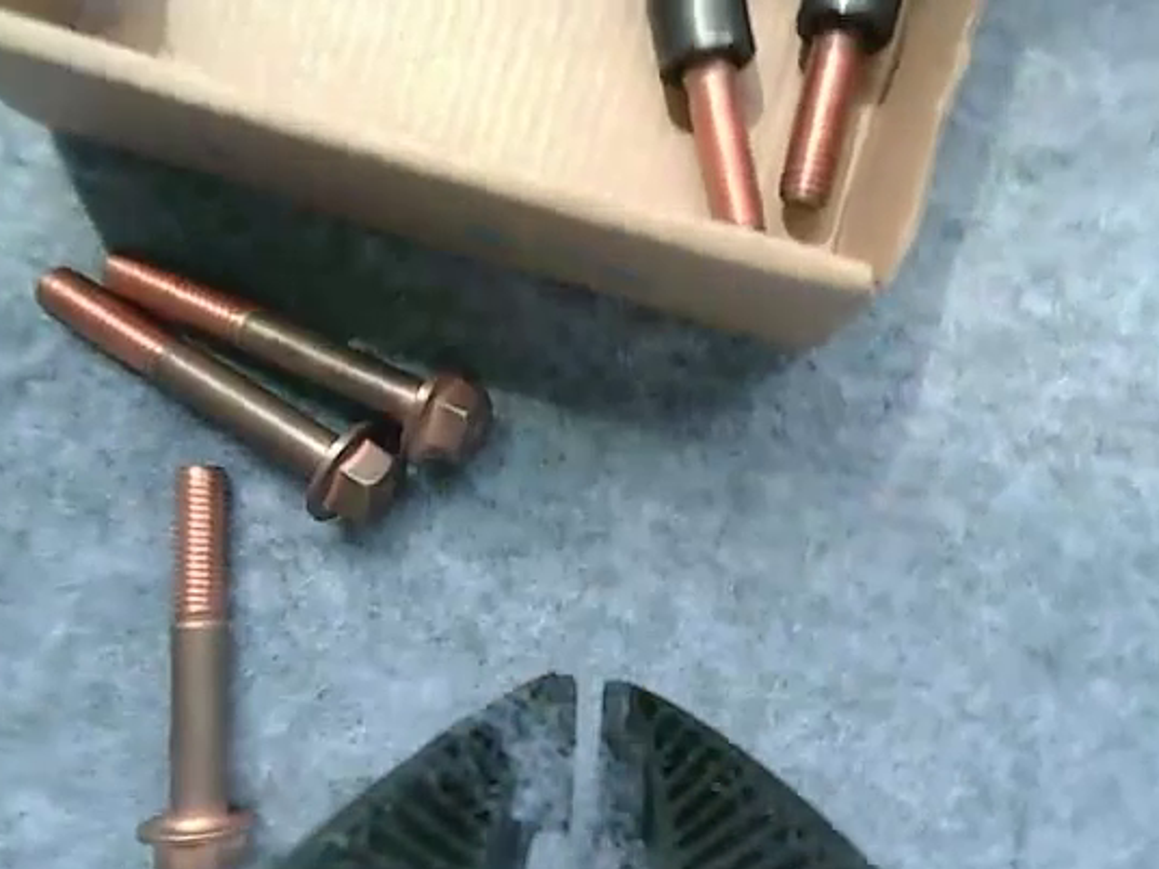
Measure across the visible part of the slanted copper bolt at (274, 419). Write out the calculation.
Actual size ≈ 6.4 cm
Endpoints: (118, 299), (388, 507)
Apparent size = √((388 − 118)² + (507 − 299)²) = 341 px
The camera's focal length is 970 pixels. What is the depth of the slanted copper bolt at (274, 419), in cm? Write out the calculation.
Depth = focal length × actual size / apparent size = 970 × 6.4 / 341 = 18.2 cm
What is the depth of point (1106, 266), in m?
0.19
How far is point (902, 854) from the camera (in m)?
0.19
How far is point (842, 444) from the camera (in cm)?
18.6
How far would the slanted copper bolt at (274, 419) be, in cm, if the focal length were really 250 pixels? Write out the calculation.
Depth = focal length × actual size / apparent size = 250 × 6.4 / 341 = 4.7 cm
